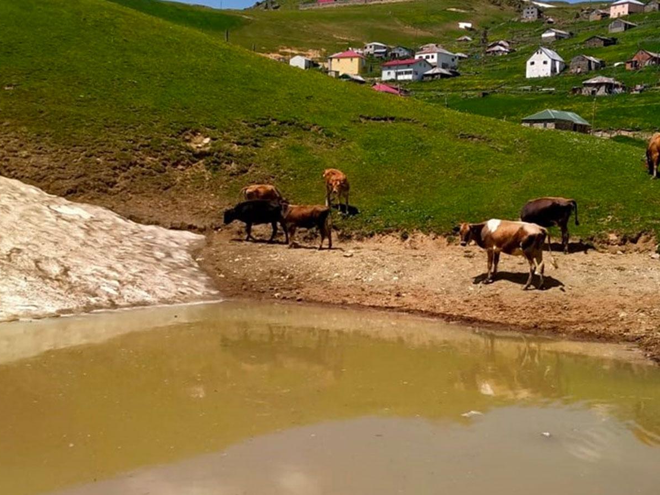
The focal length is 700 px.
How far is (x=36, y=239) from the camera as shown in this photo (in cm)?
2033

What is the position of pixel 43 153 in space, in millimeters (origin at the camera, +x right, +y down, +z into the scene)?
(-11791, -3858, 28222)

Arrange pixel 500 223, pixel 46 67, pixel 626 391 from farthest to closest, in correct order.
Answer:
1. pixel 46 67
2. pixel 500 223
3. pixel 626 391

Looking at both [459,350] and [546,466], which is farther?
[459,350]

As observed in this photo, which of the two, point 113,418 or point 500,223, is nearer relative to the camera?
point 113,418

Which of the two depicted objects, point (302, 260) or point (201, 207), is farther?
point (201, 207)

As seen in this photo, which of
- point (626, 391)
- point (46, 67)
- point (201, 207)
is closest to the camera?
point (626, 391)

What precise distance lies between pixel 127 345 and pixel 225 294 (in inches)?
246

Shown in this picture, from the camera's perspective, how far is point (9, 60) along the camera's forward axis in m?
35.2

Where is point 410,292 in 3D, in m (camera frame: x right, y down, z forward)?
(2.29, 1.29, 20.14)

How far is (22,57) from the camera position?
35.9 m

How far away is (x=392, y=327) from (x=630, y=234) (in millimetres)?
10501

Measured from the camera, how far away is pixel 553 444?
958 cm

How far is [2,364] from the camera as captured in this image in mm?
12433

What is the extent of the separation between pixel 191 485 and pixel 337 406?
360cm

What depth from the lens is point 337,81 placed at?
44595 millimetres

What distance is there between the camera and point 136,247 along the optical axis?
74.0ft

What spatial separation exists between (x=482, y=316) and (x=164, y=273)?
9.30 metres

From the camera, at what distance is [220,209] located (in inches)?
1097

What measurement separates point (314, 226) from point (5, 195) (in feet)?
34.7

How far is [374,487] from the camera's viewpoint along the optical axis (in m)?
8.00

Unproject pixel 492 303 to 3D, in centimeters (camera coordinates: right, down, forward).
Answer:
(433, 149, 1897)

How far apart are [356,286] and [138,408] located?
36.2 feet
